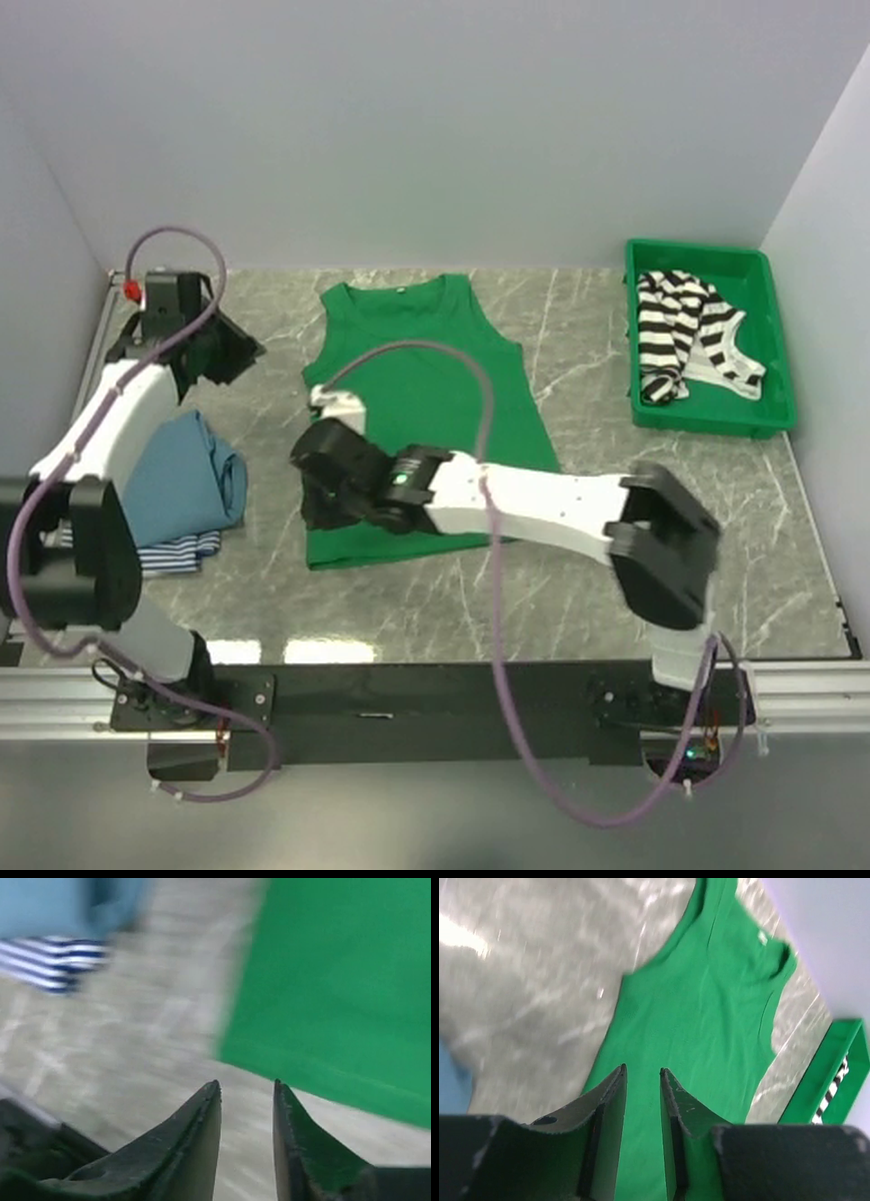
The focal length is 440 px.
Question: Compared with the jaws, is the green hem at 387,1109 on the left or the right?
Answer: right

Question: How far forward must the end effector still travel before its fingertips come level with the green hem at 387,1109? A rough figure will do.
Answer: 0.06 meters

